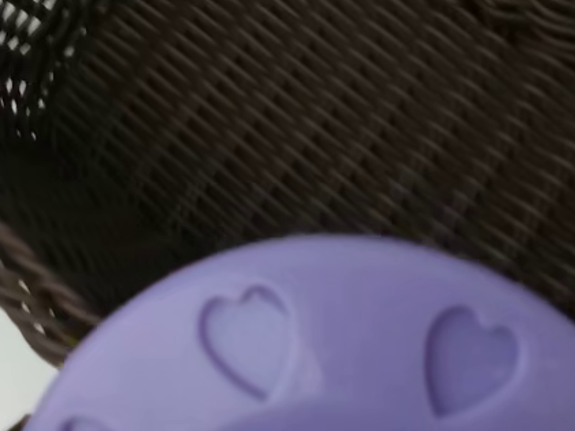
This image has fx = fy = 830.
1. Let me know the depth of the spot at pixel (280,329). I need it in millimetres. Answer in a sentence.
The estimated depth of the spot at pixel (280,329) from the camera is 82 millimetres.
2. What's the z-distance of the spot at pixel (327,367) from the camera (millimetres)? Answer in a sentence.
In camera coordinates, the spot at pixel (327,367) has a depth of 80 millimetres.
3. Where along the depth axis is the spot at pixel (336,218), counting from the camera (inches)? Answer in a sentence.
The camera sees the spot at pixel (336,218) at a depth of 10.8 inches.
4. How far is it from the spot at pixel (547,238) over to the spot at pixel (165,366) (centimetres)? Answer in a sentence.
The direct distance between the spot at pixel (547,238) and the spot at pixel (165,366) works out to 19.5 centimetres.
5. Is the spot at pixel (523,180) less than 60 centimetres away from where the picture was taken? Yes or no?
yes
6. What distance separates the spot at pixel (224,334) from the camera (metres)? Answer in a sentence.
Looking through the camera, the spot at pixel (224,334) is about 0.084 metres away.
